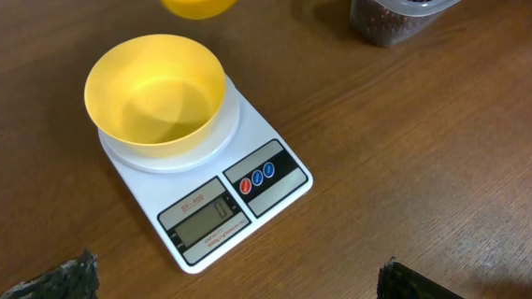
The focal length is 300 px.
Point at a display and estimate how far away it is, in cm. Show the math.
Position in the image: (216, 213)
Edges: (180, 237), (227, 204)
Apparent span = sqrt((227 - 180)**2 + (237 - 204)**2) = 57 px
True span ~ 5.1 cm
Depth = focal length * true span / apparent span = 300 * 5.1 / 57 = 26.8 cm
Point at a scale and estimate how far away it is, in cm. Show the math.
Position in the image: (211, 192)
Edges: (141, 206), (266, 122)
Apparent span = sqrt((266 - 141)**2 + (206 - 122)**2) = 151 px
True span ~ 15.1 cm
Depth = focal length * true span / apparent span = 300 * 15.1 / 151 = 30.0 cm
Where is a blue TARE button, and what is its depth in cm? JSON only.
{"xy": [267, 168], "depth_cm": 30.3}
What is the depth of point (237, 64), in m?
0.388
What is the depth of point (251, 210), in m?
0.288
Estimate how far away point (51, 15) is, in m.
0.415
